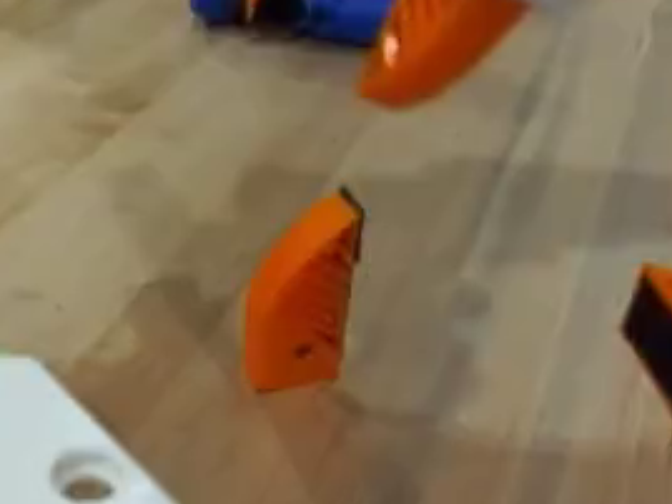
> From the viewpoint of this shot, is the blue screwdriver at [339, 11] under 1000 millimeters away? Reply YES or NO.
YES
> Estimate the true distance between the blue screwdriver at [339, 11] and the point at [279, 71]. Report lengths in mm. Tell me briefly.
About 64 millimeters apart.
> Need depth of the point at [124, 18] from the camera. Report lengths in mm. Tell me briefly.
699 millimeters or so.
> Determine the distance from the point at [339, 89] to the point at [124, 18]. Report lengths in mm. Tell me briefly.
Best guess: 192 millimeters.
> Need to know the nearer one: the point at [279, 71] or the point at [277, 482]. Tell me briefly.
Should be the point at [277, 482].
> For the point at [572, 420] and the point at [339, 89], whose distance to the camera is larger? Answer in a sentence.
The point at [339, 89] is farther.
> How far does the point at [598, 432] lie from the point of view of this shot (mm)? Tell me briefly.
Close to 404 millimeters.
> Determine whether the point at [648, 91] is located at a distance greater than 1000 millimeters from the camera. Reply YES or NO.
NO
